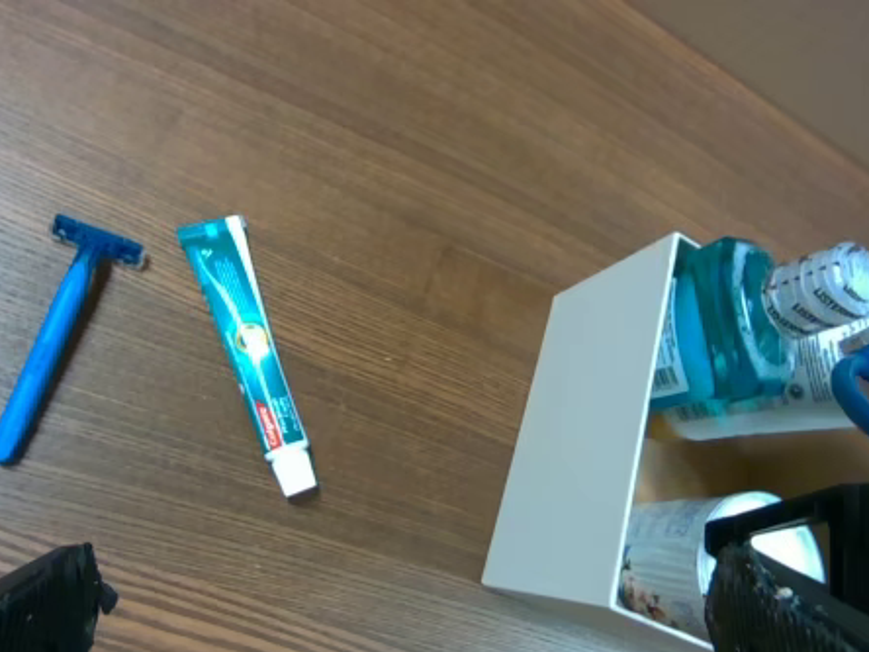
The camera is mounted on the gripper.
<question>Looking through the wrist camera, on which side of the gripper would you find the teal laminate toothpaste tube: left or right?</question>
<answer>Left</answer>
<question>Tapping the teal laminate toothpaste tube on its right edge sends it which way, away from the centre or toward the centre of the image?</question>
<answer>Away from the centre</answer>
